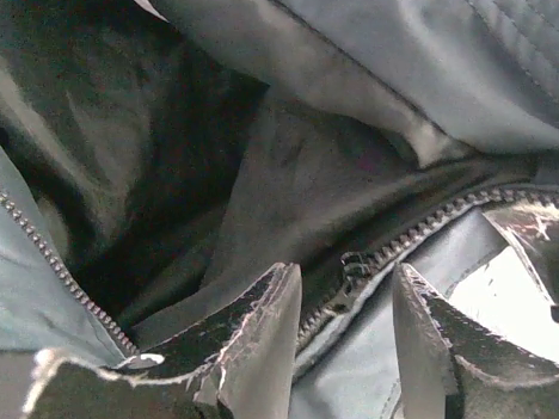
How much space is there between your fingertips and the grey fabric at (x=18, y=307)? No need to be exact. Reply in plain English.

I estimate 6 inches.

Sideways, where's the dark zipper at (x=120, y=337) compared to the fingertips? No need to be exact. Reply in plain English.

Around 4 inches to the left.

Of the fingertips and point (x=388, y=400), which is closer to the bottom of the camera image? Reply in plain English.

Point (x=388, y=400) is closer to the bottom edge than the fingertips.

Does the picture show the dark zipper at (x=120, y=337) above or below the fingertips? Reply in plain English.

In the picture, the dark zipper at (x=120, y=337) is below the fingertips.

